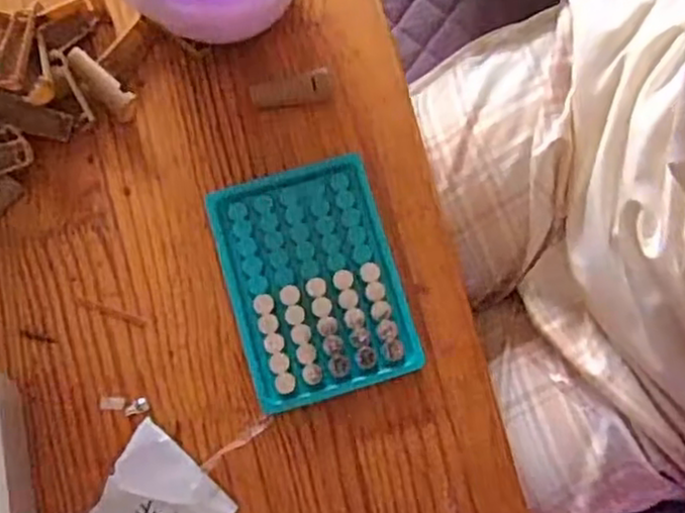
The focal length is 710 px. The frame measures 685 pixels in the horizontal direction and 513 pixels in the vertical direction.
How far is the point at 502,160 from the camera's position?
0.44 m

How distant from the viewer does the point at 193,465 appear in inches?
15.58

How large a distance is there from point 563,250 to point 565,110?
0.302ft

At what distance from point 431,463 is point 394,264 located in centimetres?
11.4

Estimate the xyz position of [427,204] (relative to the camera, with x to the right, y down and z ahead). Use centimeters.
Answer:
(5.1, -3.1, 42.7)

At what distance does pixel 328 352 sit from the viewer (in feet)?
1.30

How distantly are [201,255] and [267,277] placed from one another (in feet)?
0.15

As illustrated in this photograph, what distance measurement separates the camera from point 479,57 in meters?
0.47

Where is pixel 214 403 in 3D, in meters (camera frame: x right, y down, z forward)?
(-0.073, 0.084, 0.405)

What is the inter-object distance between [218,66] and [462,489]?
0.29 metres

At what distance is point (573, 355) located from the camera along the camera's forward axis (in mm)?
442

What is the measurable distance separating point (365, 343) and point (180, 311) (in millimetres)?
110

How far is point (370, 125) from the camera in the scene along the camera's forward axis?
436 millimetres

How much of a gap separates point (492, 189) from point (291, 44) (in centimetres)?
15.4

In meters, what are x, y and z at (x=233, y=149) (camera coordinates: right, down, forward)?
(-0.066, -0.065, 0.433)

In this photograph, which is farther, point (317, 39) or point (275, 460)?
point (317, 39)

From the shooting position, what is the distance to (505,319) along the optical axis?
489 mm

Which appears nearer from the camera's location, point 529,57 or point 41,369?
point 41,369

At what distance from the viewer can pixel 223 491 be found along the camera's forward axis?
15.48 inches

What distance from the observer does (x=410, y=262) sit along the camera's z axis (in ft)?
1.36
